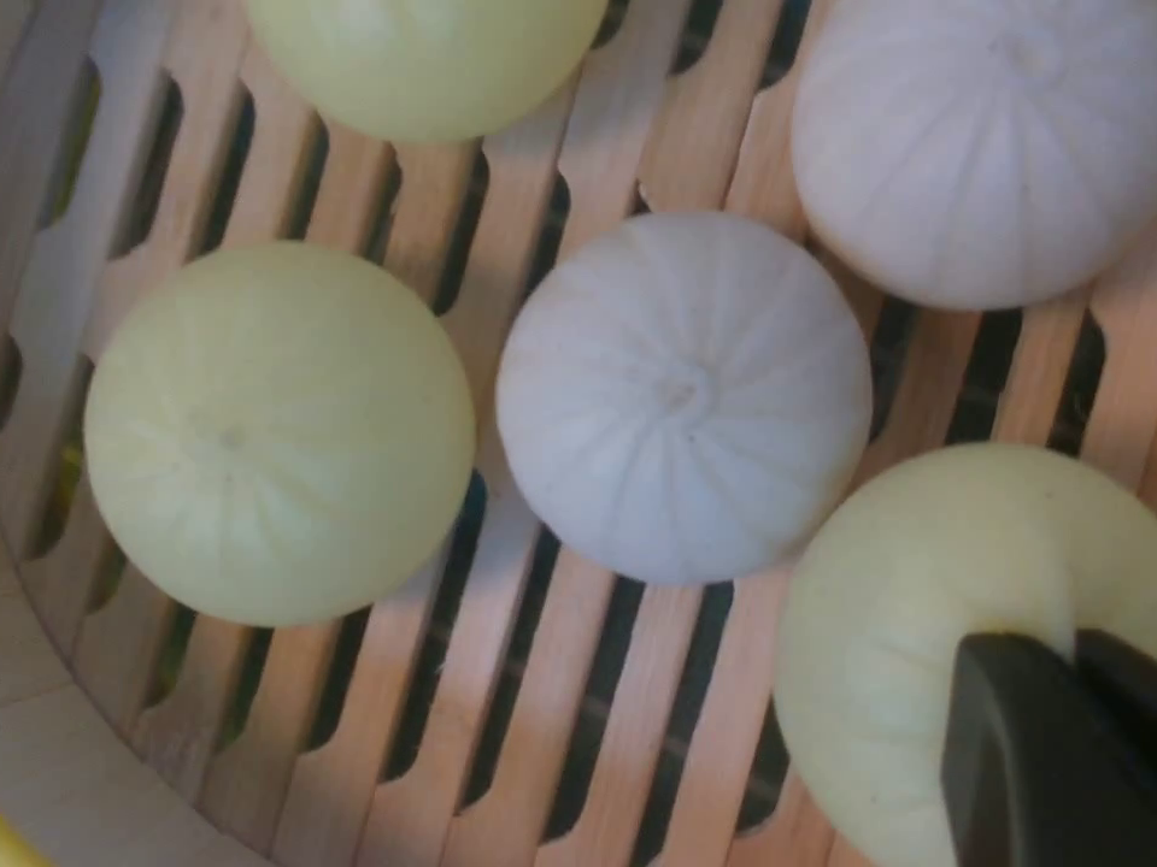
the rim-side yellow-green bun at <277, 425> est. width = 5.2 centimeters
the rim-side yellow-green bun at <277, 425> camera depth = 14.1 centimeters
